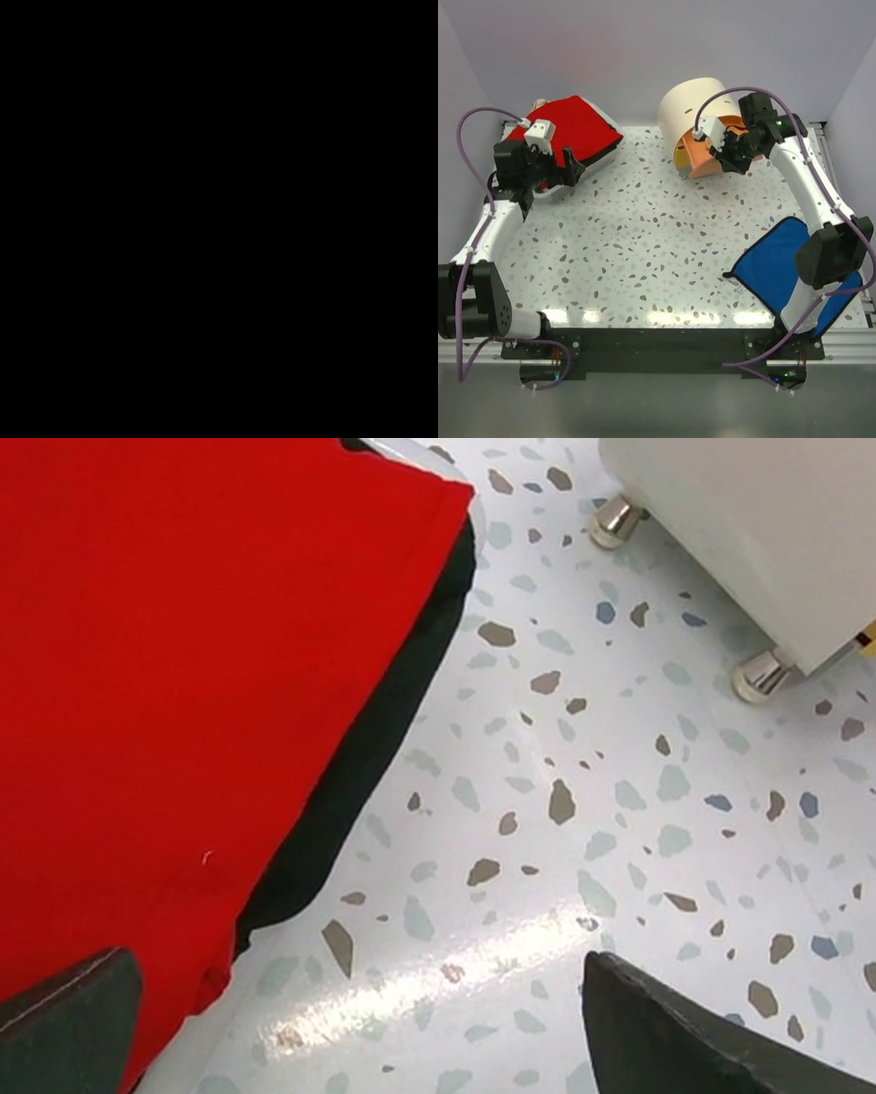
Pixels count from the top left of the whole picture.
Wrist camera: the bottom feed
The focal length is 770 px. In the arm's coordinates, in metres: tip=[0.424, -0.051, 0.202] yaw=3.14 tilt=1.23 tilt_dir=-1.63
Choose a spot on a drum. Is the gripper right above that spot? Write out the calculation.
Drum: pixel (820, 474)
Going straight down, the gripper lands at: (299, 1065)
Gap right in the picture ~ 0.195 m
Gap up in the picture ~ 0.225 m
Picture right, in the arm's axes = (cos(yaw), sin(yaw)) = (cos(3.14), sin(3.14)) = (-1.000, 0.002)
Picture up, in the arm's axes = (-sin(yaw), cos(yaw)) = (-0.002, -1.000)
Move = gap right * picture right + gap up * picture up = 0.195 * (-1.000, 0.002) + 0.225 * (-0.002, -1.000) = (-0.195, -0.225) m
New position = tip + move = (0.424, -0.051) + (-0.195, -0.225) = (0.229, -0.276) m
Length of the move = sqrt((-0.195)**2 + (-0.225)**2) = 0.298 m
Lined up (within 0.02 m)? 0.298 >= 0.02, so no
